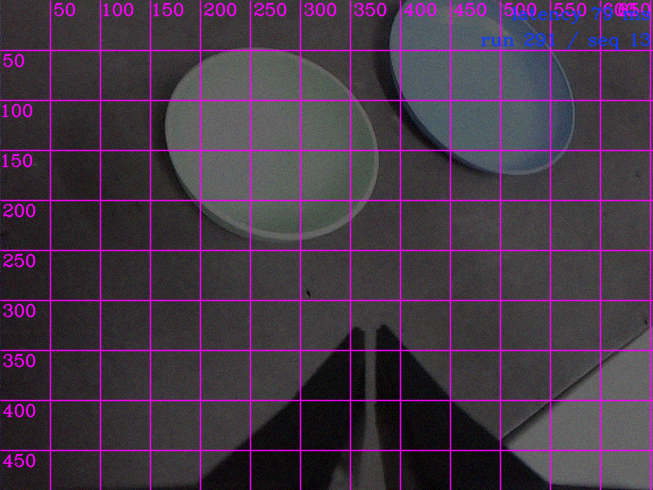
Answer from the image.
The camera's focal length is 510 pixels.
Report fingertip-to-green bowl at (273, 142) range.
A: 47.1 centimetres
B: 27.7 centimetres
B
